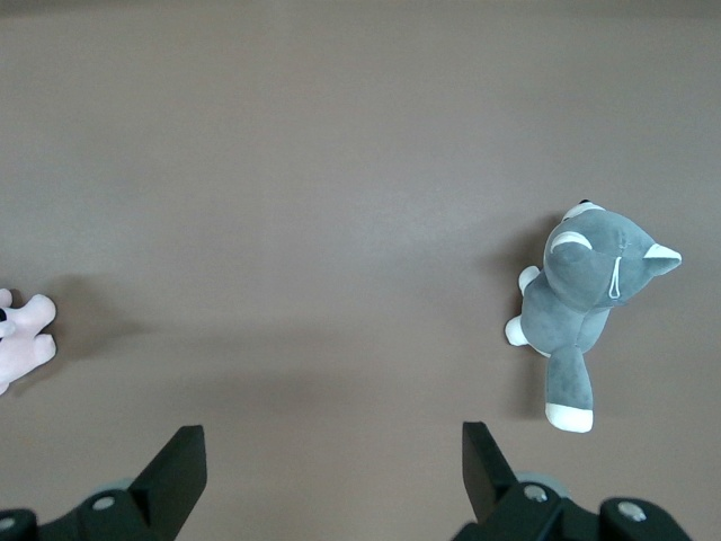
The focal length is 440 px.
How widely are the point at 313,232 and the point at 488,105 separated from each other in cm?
30.3

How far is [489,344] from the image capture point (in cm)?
61.7

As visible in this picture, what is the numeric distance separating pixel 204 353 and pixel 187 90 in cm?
36.6

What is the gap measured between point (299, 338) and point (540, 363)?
1.127 ft

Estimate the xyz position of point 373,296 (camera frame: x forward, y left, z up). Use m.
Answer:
(0.612, -0.014, -0.035)

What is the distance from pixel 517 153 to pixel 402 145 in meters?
0.163

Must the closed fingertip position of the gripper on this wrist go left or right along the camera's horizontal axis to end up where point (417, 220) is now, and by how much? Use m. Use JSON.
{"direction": "right", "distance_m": 0.087}

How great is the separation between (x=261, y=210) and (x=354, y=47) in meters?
0.261

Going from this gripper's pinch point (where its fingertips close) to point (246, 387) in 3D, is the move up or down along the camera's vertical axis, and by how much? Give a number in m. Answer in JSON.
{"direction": "down", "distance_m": 0.101}

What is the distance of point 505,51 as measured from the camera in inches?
23.99

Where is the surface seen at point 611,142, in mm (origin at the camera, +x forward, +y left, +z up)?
(614, -352, 184)

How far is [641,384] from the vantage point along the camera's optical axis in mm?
620

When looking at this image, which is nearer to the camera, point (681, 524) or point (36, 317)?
point (36, 317)

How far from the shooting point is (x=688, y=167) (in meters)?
0.615

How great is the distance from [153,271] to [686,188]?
76.2 centimetres

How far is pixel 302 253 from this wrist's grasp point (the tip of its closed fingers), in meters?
0.459

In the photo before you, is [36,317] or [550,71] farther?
[550,71]

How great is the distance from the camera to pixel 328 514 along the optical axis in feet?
2.021

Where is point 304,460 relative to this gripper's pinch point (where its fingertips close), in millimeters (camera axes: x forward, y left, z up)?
(450, 72, -206)

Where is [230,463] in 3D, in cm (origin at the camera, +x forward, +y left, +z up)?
(61.2, 18.7, -27.0)

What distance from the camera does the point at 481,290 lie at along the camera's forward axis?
61.5 cm

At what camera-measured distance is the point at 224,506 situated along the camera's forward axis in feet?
2.009

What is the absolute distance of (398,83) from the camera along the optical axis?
607 mm

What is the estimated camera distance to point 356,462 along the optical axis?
2.020 feet
